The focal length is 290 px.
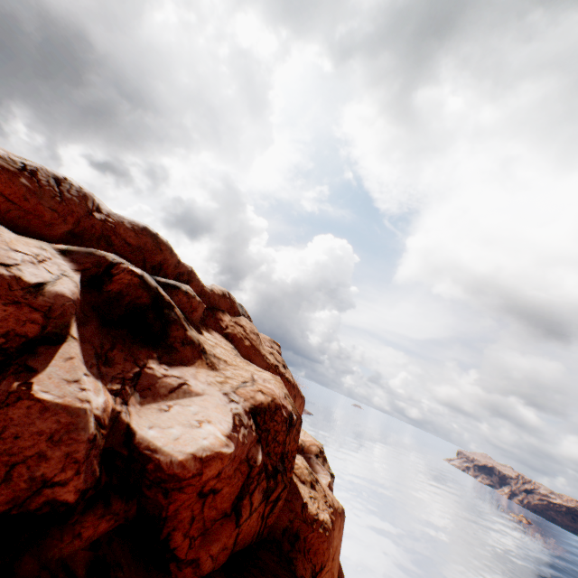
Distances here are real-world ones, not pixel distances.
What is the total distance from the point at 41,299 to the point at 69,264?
16.7ft

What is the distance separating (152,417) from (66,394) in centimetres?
426

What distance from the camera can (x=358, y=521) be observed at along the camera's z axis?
63.1 meters

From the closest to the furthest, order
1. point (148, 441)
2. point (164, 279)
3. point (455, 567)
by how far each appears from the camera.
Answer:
point (148, 441) < point (164, 279) < point (455, 567)

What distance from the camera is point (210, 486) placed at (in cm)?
1360

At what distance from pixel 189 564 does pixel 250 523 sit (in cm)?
429

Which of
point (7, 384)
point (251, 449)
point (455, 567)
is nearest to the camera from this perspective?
point (7, 384)

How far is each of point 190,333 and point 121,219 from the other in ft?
38.9

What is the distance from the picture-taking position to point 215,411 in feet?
53.7

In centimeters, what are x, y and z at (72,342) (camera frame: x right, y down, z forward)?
(-1020, 253, 1363)

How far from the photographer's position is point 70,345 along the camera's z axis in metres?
13.4

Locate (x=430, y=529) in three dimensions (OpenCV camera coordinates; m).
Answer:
(36.62, 62.36, 74.88)

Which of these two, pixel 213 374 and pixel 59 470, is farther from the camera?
pixel 213 374

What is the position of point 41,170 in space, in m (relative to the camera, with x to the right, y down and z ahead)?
(-17.50, -8.39, 20.41)

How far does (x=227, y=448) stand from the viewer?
1406 centimetres

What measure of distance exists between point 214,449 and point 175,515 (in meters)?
2.92

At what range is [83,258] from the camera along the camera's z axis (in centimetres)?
1836

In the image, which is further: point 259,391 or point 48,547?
point 259,391

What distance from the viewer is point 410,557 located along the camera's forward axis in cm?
5694

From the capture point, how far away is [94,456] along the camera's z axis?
11242 mm

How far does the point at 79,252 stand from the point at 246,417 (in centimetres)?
1489

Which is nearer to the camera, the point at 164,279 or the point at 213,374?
the point at 213,374

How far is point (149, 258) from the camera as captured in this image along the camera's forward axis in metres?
24.8
